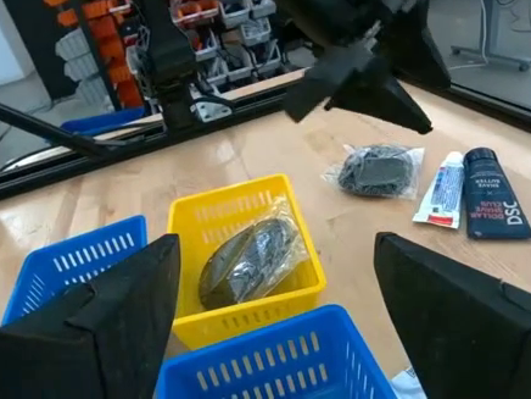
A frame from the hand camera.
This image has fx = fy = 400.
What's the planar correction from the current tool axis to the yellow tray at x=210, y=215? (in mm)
Move the gripper 38 mm left and 109 mm down.
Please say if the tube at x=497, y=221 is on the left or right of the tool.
Right for the tube at x=497, y=221.
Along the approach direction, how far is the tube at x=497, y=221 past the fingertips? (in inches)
7.7 in from the fingertips.
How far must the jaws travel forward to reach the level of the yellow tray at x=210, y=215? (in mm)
Looks like 251 mm.
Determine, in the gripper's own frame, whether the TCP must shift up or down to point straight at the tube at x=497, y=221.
To aim directly at the tube at x=497, y=221, the end effector must shift, in its own frame, down.
